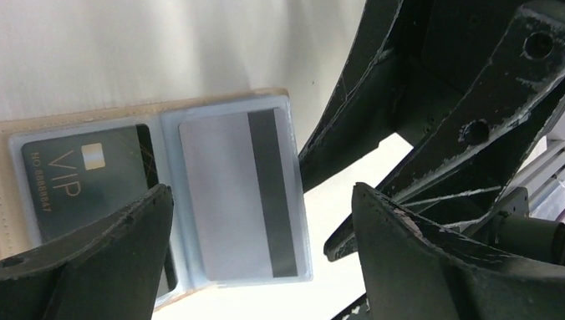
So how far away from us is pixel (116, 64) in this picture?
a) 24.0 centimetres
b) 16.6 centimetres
b)
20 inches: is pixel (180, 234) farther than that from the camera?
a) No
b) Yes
a)
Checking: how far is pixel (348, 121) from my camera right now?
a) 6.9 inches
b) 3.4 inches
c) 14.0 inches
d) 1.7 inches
a)
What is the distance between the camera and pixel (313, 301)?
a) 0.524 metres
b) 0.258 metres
b)
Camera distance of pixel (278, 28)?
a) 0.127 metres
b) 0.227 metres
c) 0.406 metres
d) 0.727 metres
b)
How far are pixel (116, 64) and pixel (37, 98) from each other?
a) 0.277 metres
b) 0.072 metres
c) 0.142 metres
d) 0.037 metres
d)
